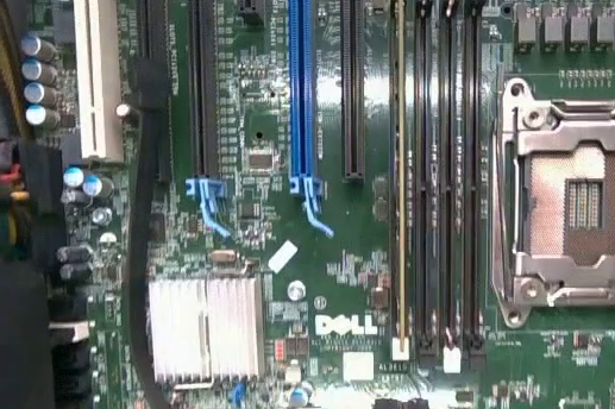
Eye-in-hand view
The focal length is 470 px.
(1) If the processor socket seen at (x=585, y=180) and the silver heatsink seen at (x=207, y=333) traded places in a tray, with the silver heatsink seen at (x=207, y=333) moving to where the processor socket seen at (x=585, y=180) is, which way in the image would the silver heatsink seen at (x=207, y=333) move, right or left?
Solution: Right.
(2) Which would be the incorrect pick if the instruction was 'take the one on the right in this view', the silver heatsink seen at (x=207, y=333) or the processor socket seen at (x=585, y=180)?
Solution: The silver heatsink.
